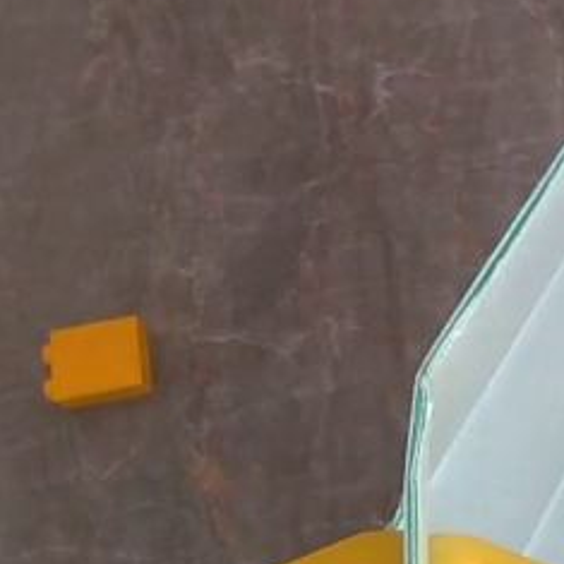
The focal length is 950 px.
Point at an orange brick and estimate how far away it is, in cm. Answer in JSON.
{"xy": [99, 361], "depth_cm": 40.4}
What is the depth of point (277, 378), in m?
0.415
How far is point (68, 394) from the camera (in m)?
0.399
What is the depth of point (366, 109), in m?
0.470
